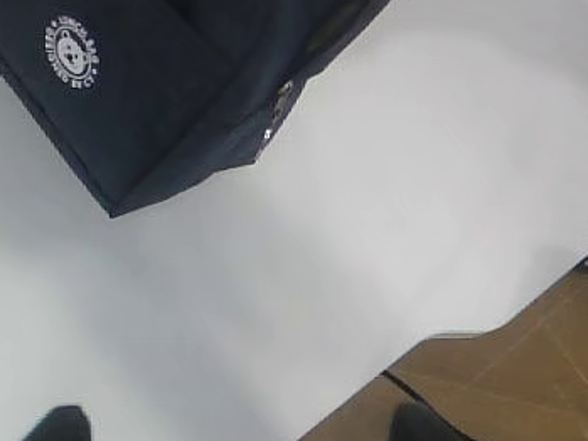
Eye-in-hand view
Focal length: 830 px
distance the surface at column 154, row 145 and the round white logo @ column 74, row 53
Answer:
Roughly 6.2 centimeters.
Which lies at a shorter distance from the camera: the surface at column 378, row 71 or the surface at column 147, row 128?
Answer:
Going with the surface at column 147, row 128.
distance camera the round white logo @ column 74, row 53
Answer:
The camera is 42.2 centimeters from the round white logo @ column 74, row 53.
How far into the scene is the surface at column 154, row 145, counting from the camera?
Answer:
Maybe 42.5 centimeters.
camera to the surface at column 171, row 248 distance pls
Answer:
Estimated at 47.4 centimeters.
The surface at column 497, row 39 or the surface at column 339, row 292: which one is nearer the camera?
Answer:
The surface at column 339, row 292 is closer.
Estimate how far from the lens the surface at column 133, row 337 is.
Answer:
Around 44.5 centimeters.
